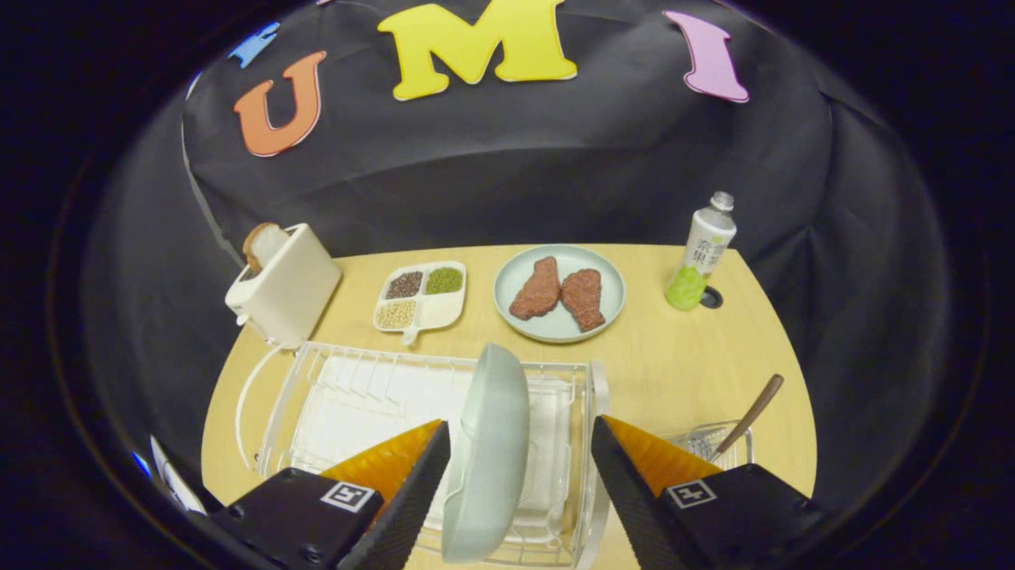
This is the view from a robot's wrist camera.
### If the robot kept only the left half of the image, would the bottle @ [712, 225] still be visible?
No

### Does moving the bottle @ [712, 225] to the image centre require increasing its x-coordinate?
No

